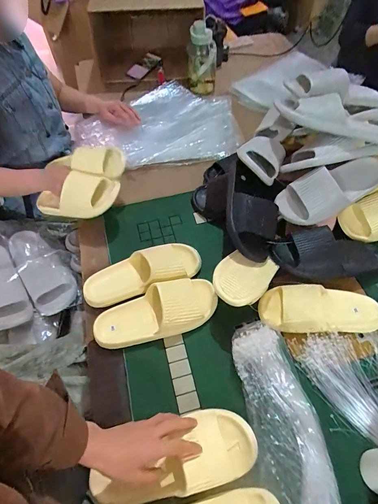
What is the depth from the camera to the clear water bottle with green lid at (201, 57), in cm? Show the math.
Edges: (201, 19), (201, 95)
Physical span parallel to the image plane: about 26.7 cm
Span in pixels = 95 - 19 = 76 px
Focal length: about 300 px
Distance = focal length * physical span / span in pixels = 300 * 26.7 / 76 = 105.4 cm
